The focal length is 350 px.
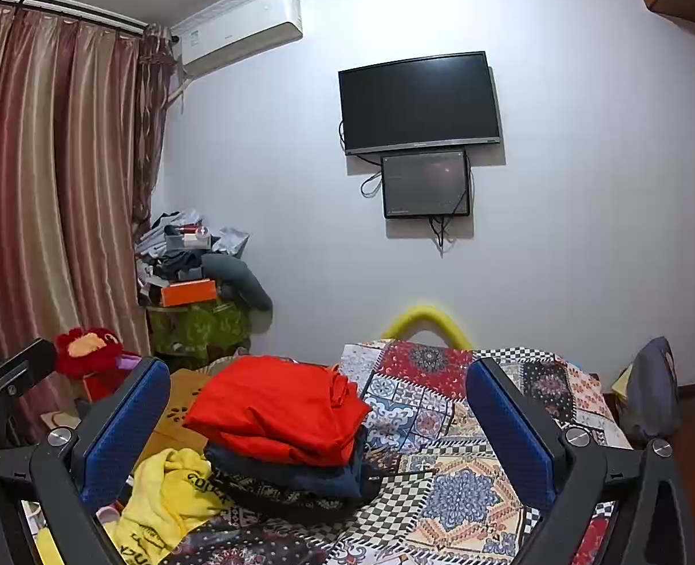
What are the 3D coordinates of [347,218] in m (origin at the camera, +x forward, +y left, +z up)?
(1.671, 0.000, 0.307)

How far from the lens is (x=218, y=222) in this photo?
196.0 centimetres

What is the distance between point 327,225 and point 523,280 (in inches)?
37.91

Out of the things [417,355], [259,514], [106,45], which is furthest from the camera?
[106,45]

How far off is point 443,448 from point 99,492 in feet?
2.311

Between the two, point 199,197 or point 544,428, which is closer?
point 544,428

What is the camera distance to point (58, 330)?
4.046 ft

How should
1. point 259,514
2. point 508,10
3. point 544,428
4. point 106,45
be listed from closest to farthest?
1. point 544,428
2. point 259,514
3. point 508,10
4. point 106,45

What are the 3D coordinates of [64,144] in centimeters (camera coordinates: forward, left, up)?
(125.1, 141.0, 68.2)

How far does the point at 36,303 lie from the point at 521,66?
2.429 meters

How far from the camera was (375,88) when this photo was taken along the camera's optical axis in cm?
141.7

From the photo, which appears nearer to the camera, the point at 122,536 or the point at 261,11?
the point at 122,536

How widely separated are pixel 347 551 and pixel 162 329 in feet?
5.179

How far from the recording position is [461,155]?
1354mm

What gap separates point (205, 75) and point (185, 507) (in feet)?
7.339

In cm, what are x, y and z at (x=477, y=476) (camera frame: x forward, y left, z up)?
(49.3, -21.9, -32.0)

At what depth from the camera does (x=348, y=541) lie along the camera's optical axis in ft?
1.334

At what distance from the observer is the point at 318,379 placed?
585mm

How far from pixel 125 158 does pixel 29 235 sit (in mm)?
750

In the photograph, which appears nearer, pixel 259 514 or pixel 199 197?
pixel 259 514

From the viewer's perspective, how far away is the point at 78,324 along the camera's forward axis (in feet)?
4.398

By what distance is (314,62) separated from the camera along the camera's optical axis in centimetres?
155.2

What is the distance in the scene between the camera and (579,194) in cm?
124.5
